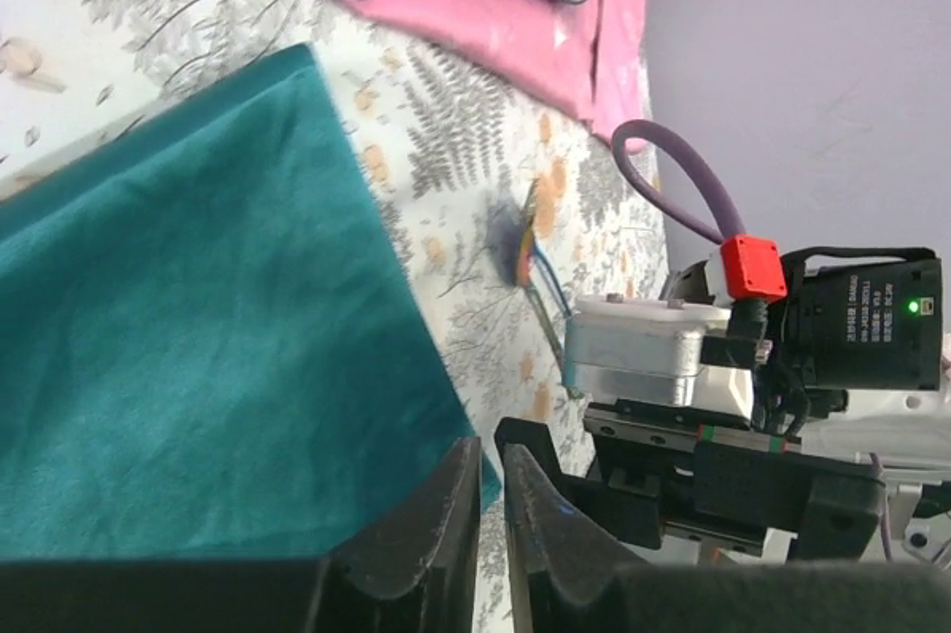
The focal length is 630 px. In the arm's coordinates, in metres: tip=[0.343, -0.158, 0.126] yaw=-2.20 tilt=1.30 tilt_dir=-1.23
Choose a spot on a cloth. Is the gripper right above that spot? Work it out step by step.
Cloth: at (225, 377)
Spot straight below the gripper: (193, 440)
Gap right in the picture ~ 0.011 m
Gap up in the picture ~ 0.020 m
Picture right, in the arm's axes = (cos(yaw), sin(yaw)) = (cos(-2.20), sin(-2.20)) = (-0.589, -0.808)
Picture up, in the arm's axes = (-sin(yaw), cos(yaw)) = (0.808, -0.589)
Move = gap right * picture right + gap up * picture up = 0.011 * (-0.589, -0.808) + 0.020 * (0.808, -0.589) = (0.010, -0.021) m
Goal = tip + move = (0.343, -0.158) + (0.010, -0.021) = (0.353, -0.179) m
Length of the move = sqrt(0.010**2 + (-0.021)**2) = 0.023 m
Lined up (within 0.02 m)? 0.023 >= 0.02, so no
